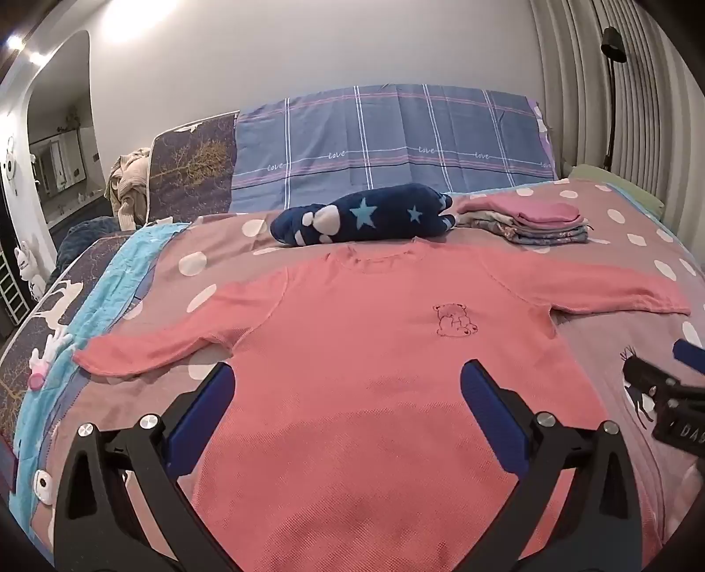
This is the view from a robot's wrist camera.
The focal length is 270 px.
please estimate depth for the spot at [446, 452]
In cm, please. 16.7
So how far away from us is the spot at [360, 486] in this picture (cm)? 15.5
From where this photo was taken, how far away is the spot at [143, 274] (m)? 0.505
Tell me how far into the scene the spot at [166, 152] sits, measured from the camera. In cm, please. 94.3
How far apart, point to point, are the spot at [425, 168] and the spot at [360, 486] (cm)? 102.3
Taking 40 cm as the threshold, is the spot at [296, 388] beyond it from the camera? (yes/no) no
